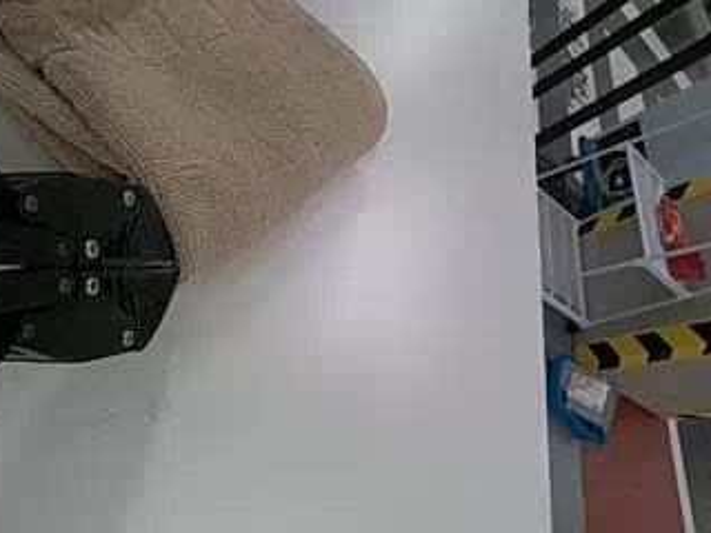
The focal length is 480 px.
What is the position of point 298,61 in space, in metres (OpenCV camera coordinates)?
(-0.034, -0.123, 0.286)

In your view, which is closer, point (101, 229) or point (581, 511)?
point (101, 229)

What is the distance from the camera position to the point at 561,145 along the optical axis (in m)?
2.640

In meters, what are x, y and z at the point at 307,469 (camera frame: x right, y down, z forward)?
(-0.024, 0.100, 0.236)

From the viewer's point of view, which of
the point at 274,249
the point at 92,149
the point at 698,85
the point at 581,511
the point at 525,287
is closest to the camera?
the point at 92,149

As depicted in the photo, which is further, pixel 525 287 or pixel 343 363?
pixel 525 287

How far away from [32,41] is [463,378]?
30.1 centimetres

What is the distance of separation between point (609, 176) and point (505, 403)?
2414mm

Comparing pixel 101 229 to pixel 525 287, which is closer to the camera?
pixel 101 229

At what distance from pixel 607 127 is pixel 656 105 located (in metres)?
0.739

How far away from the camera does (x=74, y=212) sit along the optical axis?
0.145m

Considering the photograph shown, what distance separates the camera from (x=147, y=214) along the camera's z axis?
0.578 ft

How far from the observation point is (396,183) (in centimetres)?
35.3

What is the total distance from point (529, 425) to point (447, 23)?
38.8 centimetres

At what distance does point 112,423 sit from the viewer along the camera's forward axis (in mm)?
187

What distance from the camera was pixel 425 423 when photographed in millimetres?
296

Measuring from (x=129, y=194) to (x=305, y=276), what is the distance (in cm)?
12.1

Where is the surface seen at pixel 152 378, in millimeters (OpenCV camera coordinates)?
(-87, 48, 202)

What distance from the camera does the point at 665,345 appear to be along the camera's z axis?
185.1cm

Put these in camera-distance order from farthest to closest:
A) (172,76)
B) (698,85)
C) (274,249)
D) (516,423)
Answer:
1. (698,85)
2. (516,423)
3. (274,249)
4. (172,76)

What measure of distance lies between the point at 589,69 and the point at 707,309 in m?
2.452

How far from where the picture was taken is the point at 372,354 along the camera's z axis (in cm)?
28.5

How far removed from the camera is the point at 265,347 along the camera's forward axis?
24.2 centimetres
